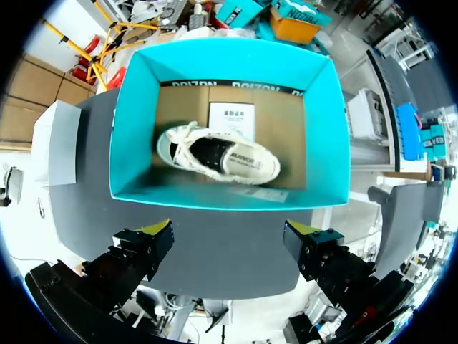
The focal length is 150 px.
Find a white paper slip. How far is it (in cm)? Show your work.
Location: (227, 116)
Endpoints: (209, 119), (254, 122)
Size in the image = sqrt((254 - 209)^2 + (122 - 119)^2) = 45 px
Real size: about 10.7 cm
Distance = focal length * real size / size in the image = 150 * 10.7 / 45 = 35.7 cm
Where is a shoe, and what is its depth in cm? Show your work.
Location: (225, 157)
Endpoints: (213, 178), (224, 132)
Size in the image = sqrt((224 - 213)^2 + (178 - 132)^2) = 47 px
Real size: about 8.1 cm
Distance = focal length * real size / size in the image = 150 * 8.1 / 47 = 25.9 cm
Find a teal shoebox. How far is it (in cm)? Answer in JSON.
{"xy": [159, 64], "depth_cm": 24.7}
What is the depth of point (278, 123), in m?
0.343
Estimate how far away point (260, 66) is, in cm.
25.8
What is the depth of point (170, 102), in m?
0.338
